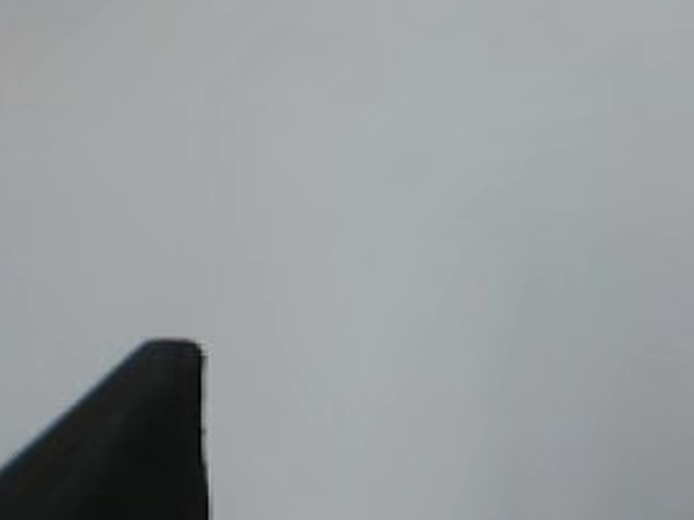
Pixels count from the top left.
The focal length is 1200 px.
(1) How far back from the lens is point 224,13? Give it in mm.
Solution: Approximately 497 mm.
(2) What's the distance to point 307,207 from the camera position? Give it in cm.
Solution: 43.8 cm or so.
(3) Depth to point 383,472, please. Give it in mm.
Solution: About 380 mm.
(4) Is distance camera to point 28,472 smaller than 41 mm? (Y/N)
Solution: N
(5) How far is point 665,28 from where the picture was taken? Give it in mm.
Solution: Roughly 465 mm from the viewpoint.
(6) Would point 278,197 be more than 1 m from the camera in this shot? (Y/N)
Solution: N
